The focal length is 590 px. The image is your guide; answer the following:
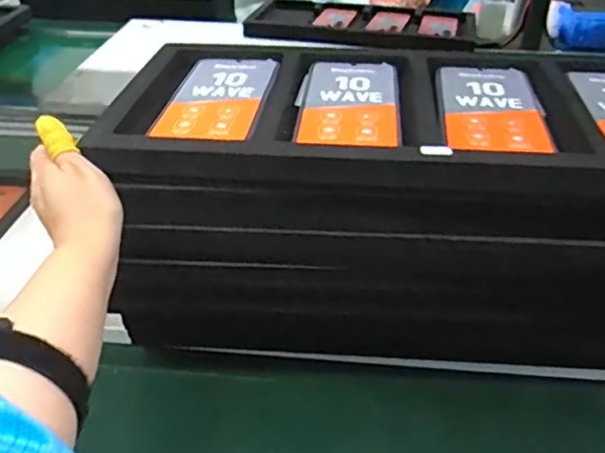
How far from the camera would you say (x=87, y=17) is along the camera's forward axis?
4.528 ft

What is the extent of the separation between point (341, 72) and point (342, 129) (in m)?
0.108

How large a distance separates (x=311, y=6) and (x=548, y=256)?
1.063 metres

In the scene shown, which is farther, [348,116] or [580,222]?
[348,116]

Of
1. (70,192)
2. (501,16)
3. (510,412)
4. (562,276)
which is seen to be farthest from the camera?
(501,16)

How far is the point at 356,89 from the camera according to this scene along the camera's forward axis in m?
0.505

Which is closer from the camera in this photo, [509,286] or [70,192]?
[70,192]

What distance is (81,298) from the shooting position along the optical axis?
34.8cm

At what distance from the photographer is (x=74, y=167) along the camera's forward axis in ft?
1.304

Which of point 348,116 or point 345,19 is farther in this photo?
point 345,19

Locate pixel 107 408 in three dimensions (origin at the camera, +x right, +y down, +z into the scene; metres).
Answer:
(-0.175, 0.163, 0.531)

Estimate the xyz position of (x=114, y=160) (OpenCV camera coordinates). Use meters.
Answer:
(-0.130, -0.046, 0.409)

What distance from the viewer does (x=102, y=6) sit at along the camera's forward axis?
1398 millimetres

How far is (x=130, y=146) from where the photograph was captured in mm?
406

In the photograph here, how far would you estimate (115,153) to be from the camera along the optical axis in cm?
40.8

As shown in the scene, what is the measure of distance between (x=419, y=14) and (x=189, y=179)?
1020 millimetres

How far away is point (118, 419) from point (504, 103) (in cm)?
42.8

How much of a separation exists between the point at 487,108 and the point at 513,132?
4.3 centimetres

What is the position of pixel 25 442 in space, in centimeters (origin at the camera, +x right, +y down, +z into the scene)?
(-12.2, 9.5, 26.1)

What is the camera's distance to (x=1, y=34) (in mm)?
1280

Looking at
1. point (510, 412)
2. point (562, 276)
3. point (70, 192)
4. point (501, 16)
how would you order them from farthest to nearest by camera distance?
1. point (501, 16)
2. point (510, 412)
3. point (562, 276)
4. point (70, 192)

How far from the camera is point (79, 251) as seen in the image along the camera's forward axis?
0.369 meters

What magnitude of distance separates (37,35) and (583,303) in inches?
51.43
